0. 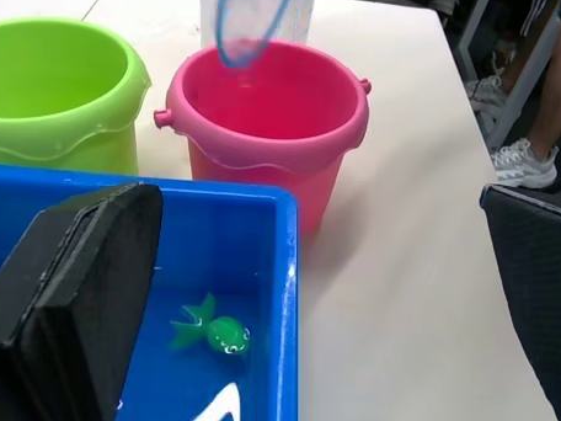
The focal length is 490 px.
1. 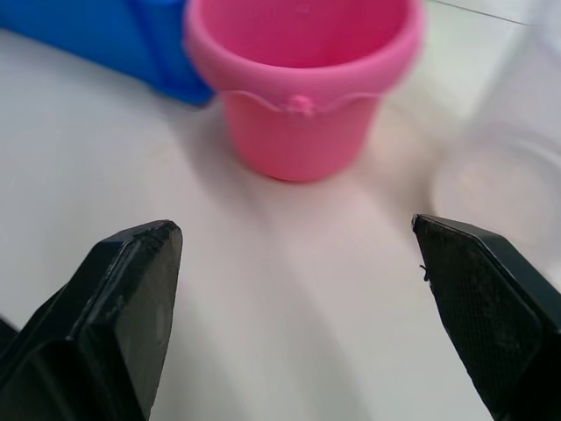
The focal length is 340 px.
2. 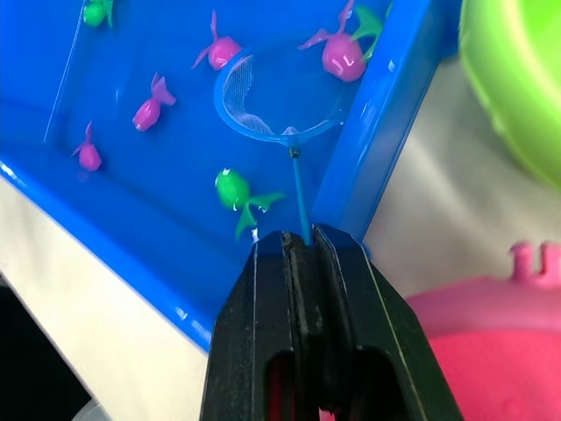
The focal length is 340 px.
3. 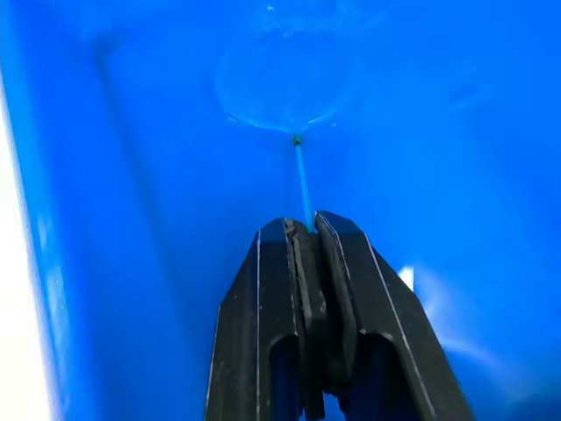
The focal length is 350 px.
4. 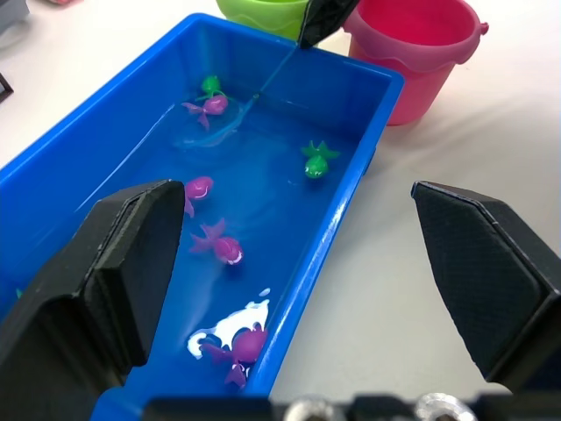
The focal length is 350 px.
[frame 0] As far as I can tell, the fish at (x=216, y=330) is 0.248 m from the camera.
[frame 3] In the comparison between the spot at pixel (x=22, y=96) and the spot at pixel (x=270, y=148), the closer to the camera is the spot at pixel (x=22, y=96).
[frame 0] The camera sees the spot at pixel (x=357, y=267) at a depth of 0.321 m.
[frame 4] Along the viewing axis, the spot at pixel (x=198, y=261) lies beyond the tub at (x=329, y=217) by 0.047 m.
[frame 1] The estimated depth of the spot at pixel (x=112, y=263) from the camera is 0.063 m.
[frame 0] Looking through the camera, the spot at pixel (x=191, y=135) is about 0.265 m away.
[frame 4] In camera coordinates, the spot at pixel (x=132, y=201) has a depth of 0.071 m.
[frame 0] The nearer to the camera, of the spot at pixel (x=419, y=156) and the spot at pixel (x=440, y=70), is the spot at pixel (x=419, y=156).
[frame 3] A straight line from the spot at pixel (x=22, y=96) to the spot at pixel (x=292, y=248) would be 0.083 m long.
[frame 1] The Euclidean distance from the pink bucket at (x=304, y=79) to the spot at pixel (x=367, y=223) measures 0.099 m.
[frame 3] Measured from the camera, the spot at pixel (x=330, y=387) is 0.062 m away.
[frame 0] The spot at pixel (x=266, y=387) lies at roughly 0.190 m from the camera.
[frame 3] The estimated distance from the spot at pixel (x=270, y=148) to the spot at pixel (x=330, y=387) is 0.098 m.
